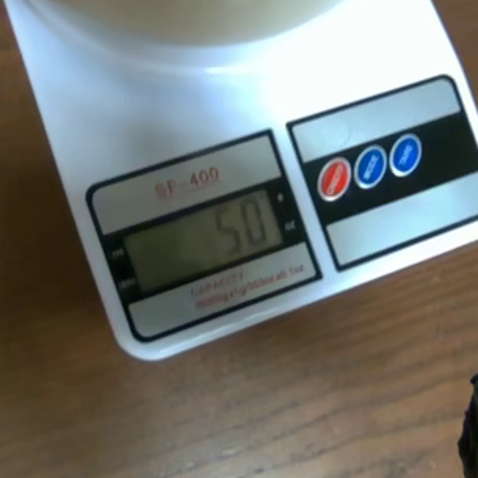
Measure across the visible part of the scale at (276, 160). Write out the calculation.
Physical span ≈ 14.7 cm
Edges: (59, 168), (447, 38)
Span in the image = sqrt((447 - 59)^2 + (168 - 38)^2) = 409 px
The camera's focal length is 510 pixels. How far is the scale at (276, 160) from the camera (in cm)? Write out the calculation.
Depth = focal length * physical span / span in the image = 510 * 14.7 / 409 = 18.3 cm
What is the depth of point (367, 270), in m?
0.180
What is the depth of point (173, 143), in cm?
17.1
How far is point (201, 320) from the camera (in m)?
0.171
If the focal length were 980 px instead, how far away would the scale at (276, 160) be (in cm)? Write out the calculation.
Depth = focal length * physical span / span in the image = 980 * 14.7 / 409 = 35.2 cm
